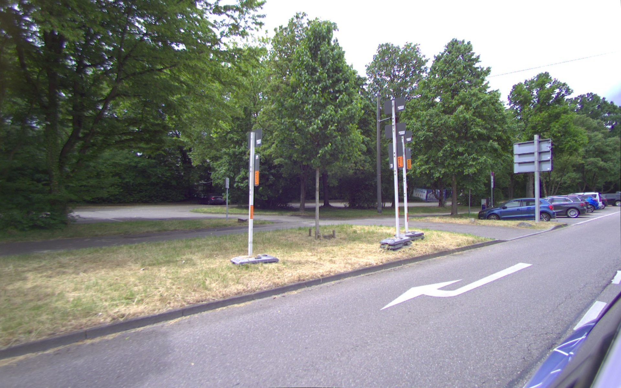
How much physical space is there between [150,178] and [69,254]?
106 feet

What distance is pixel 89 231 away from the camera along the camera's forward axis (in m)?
11.6

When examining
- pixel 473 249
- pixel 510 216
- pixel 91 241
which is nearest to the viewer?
pixel 473 249

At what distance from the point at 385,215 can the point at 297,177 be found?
6957 millimetres

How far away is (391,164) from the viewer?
8.17m

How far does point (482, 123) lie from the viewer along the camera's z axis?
21.3 metres

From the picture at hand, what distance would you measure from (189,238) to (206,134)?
21.6m

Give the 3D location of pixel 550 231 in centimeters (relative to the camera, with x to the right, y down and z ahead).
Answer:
(1020, 164, 1341)

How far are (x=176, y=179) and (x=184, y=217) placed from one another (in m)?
22.6

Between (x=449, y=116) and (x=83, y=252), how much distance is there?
61.3 feet

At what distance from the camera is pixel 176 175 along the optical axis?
39.5 metres

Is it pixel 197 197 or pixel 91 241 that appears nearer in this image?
pixel 91 241

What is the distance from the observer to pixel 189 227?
13.7 m

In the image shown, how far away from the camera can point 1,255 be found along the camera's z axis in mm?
6755

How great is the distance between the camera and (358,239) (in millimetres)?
9455

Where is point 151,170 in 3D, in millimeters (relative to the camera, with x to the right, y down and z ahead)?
(-17821, -2161, 36845)

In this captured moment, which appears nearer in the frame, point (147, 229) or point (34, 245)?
point (34, 245)

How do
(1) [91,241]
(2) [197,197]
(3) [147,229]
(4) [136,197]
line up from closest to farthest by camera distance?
(1) [91,241], (3) [147,229], (4) [136,197], (2) [197,197]

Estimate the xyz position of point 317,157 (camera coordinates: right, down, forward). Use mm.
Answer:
(327, -886, 9166)

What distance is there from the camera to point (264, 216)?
66.5 ft

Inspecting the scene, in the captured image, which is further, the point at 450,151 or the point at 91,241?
the point at 450,151

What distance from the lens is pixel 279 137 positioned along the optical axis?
1082 cm

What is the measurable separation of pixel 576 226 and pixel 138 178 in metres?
38.1
